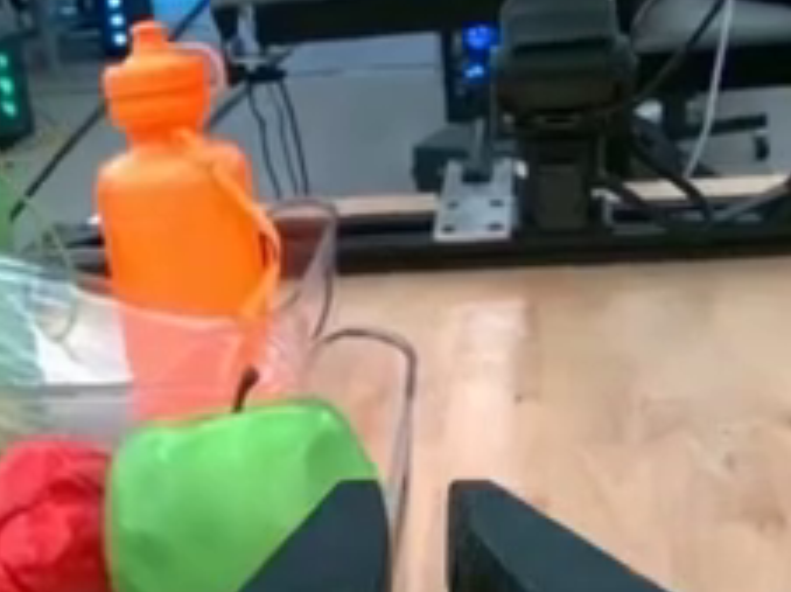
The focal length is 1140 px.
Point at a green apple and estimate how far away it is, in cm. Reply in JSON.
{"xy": [218, 481], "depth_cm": 29.0}
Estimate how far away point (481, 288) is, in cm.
73.3
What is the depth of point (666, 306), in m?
0.675
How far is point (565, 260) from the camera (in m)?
0.754
